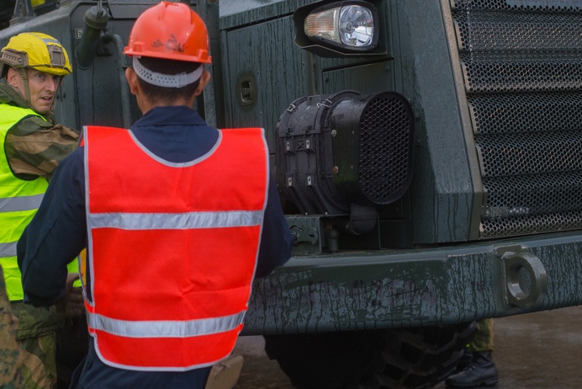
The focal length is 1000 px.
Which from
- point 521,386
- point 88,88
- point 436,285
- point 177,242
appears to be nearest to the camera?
point 177,242

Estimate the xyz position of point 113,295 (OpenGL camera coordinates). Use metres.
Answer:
(-0.44, -0.25, -2.43)

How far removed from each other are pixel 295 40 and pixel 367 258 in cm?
92

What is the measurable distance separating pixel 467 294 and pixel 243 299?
119cm

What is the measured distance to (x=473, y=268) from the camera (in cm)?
352

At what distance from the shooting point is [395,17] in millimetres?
3867

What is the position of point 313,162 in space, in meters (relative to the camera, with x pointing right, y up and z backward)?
(0.08, 0.12, -3.79)

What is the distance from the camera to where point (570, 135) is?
13.5ft

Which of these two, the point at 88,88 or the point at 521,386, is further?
the point at 521,386

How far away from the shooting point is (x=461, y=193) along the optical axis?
12.4 feet

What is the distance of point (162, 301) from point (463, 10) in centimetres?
197

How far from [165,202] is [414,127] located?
5.22ft

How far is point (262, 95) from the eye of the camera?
4.49 metres

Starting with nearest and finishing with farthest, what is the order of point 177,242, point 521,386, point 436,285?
point 177,242
point 436,285
point 521,386

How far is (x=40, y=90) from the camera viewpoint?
3959 mm

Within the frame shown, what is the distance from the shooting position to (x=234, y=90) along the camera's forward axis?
463 cm

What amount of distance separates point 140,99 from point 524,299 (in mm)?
1607

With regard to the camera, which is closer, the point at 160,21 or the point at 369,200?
the point at 160,21

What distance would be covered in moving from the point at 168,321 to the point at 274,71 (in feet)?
7.06

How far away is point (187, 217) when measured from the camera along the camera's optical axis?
2438 millimetres

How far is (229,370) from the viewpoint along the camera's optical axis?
2.51 m

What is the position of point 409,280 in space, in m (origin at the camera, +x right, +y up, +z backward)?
(0.41, -0.30, -3.51)
